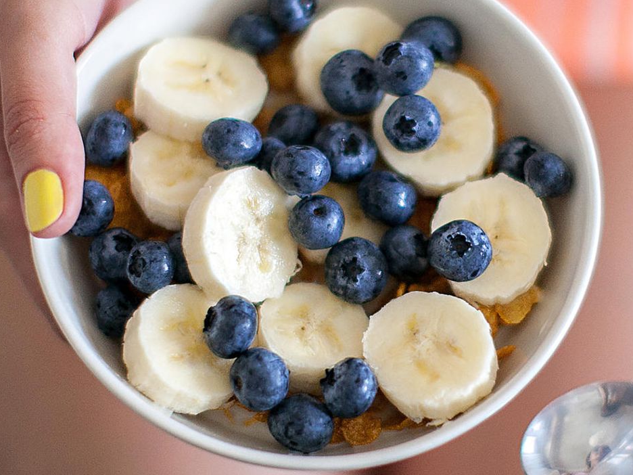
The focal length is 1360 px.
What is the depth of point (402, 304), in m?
0.345
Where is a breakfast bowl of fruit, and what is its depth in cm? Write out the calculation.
Location: (321, 208)
Edge pixels: (40, 274), (594, 145)
Apparent size = √((594 - 40)² + (274 - 145)²) = 569 px
Actual size ≈ 14.6 cm
Depth = focal length × actual size / apparent size = 1360 × 14.6 / 569 = 34.9 cm
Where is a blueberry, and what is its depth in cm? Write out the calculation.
Location: (355, 270)
Edge pixels: (339, 241), (371, 300)
Apparent size = √((371 - 339)² + (300 - 241)²) = 67 px
Actual size ≈ 1.7 cm
Depth = focal length × actual size / apparent size = 1360 × 1.7 / 67 = 34.5 cm
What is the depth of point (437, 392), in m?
0.337
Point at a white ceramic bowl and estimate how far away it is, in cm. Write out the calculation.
Location: (403, 1)
Edge pixels: (33, 239), (586, 118)
Apparent size = √((586 - 33)² + (239 - 118)²) = 566 px
Actual size ≈ 14.7 cm
Depth = focal length × actual size / apparent size = 1360 × 14.7 / 566 = 35.3 cm
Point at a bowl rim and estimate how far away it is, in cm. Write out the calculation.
Location: (435, 432)
Edge pixels: (162, 428), (552, 54)
Apparent size = √((552 - 162)² + (428 - 54)²) = 540 px
Actual size ≈ 13.2 cm
Depth = focal length × actual size / apparent size = 1360 × 13.2 / 540 = 33.2 cm
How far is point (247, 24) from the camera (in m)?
0.369
